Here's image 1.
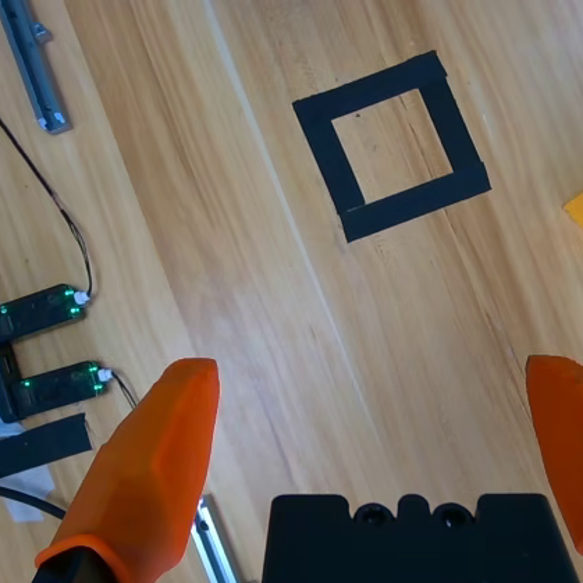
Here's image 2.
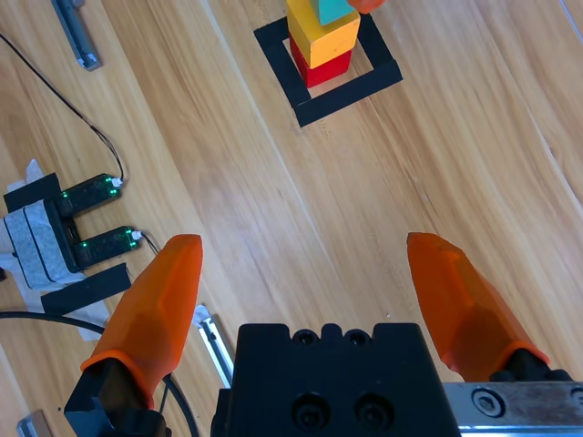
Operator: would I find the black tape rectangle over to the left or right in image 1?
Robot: Right
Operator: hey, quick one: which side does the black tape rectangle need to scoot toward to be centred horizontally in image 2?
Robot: Right
